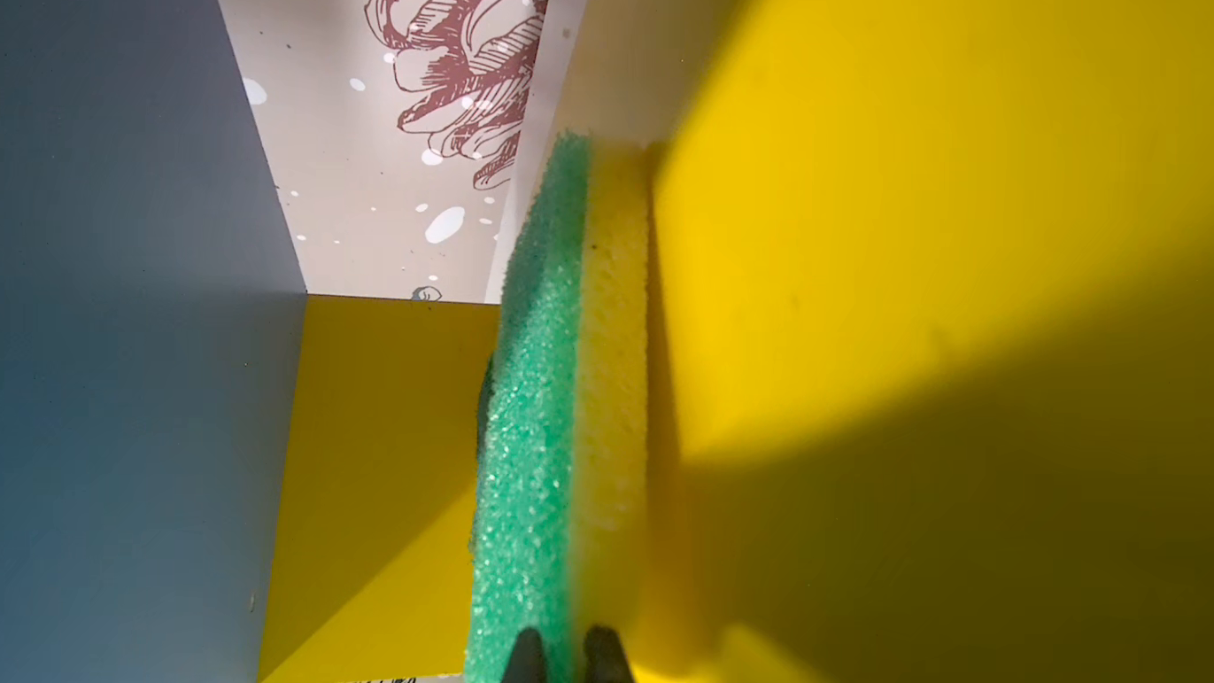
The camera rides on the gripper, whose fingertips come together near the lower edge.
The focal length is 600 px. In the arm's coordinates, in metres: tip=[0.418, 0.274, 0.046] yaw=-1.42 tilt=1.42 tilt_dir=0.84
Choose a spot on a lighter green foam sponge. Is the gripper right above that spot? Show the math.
Lighter green foam sponge: at (562, 467)
Going straight down, the gripper lands at: (704, 657)
Offset right in the image ≈ -0.001 m
Offset up in the image ≈ 0.028 m
Image right, in the arm's axes = (cos(yaw), sin(yaw)) = (cos(-1.42), sin(-1.42)) = (0.150, -0.989)
Image up, in the arm's axes = (-sin(yaw), cos(yaw)) = (0.989, 0.150)
Move = offset right * image right + offset up * image up = -0.001 * (0.150, -0.989) + 0.028 * (0.989, 0.150) = (0.028, 0.005) m
Target = tip + move = (0.418, 0.274) + (0.028, 0.005) = (0.446, 0.279) m
Distance to move = sqrt(0.028^2 + 0.005^2) = 0.028 m
Lined up (within 0.02 m)? 0.028 >= 0.02, so no
